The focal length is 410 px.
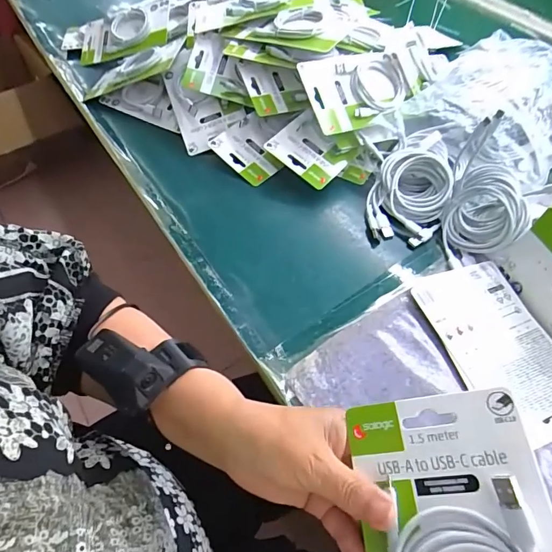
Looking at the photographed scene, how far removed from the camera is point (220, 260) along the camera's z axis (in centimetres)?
49.5

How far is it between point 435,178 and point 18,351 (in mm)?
489

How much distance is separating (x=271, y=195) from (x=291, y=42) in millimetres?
207

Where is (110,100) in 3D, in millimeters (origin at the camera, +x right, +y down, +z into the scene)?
(-274, -290, 687)

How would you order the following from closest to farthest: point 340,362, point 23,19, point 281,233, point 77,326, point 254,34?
1. point 77,326
2. point 340,362
3. point 281,233
4. point 254,34
5. point 23,19

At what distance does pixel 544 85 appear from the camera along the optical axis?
0.521m

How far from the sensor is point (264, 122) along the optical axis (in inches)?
23.16

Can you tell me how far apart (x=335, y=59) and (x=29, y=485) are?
0.542m

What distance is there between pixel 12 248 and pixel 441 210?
0.448 m

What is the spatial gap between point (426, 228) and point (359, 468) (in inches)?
13.38

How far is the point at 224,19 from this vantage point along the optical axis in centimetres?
63.5

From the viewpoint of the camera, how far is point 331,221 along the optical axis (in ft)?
1.749

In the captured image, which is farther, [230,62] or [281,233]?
[230,62]

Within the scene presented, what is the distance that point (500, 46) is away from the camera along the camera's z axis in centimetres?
61.2

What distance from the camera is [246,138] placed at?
59.5cm

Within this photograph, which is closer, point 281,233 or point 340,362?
point 340,362

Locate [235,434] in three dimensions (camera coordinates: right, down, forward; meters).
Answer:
(-0.026, 0.103, 0.269)

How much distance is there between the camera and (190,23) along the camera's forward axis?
704 mm

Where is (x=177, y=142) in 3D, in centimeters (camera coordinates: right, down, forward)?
(-15.0, -20.4, 63.5)

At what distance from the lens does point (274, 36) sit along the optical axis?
562 millimetres

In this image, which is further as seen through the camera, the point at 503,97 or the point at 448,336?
the point at 503,97

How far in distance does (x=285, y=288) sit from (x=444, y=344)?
176 mm

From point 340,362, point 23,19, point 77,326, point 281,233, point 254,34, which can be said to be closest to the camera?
point 77,326
